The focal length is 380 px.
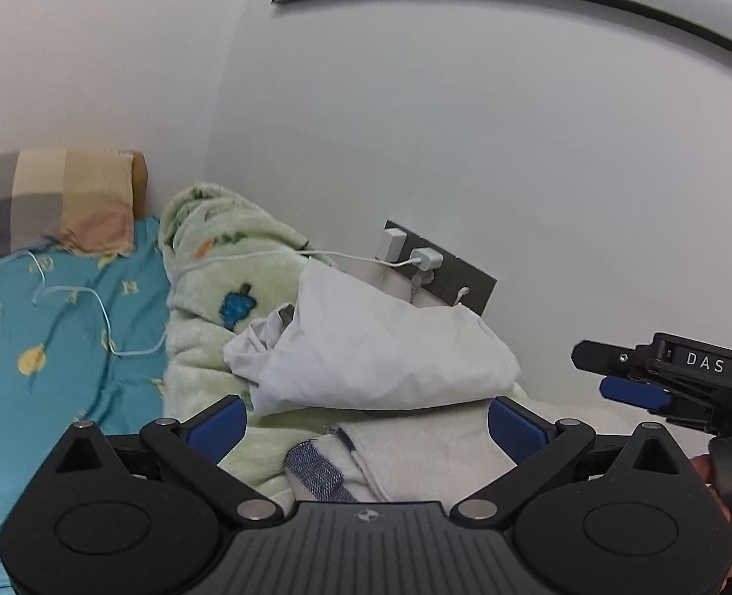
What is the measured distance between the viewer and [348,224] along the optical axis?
2.717ft

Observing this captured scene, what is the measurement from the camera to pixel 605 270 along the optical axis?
47.4 centimetres

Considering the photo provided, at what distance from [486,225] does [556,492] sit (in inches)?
23.08

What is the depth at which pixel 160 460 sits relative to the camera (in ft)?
0.243

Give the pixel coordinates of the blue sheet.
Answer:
(36, 341)

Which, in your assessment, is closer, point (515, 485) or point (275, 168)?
point (515, 485)

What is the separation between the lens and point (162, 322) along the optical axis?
2.062ft

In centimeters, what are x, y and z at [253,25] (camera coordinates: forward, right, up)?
(104.1, -39.6, 96.7)

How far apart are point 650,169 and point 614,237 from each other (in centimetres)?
12.2

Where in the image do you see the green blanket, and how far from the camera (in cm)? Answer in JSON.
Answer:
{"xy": [203, 270], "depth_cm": 49.4}

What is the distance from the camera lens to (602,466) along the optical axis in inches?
3.02

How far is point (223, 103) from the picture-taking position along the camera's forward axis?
122.1 cm

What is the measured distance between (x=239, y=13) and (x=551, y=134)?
4.232ft

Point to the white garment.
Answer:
(380, 351)

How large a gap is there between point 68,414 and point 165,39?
4.192 feet

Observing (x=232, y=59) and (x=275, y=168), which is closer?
(x=275, y=168)

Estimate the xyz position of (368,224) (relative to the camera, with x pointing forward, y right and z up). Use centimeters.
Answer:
(78.9, 0.4, 15.3)

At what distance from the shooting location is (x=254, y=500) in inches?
2.42

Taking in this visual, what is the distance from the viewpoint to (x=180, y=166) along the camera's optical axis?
128.6 centimetres

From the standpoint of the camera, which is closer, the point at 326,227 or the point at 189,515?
the point at 189,515
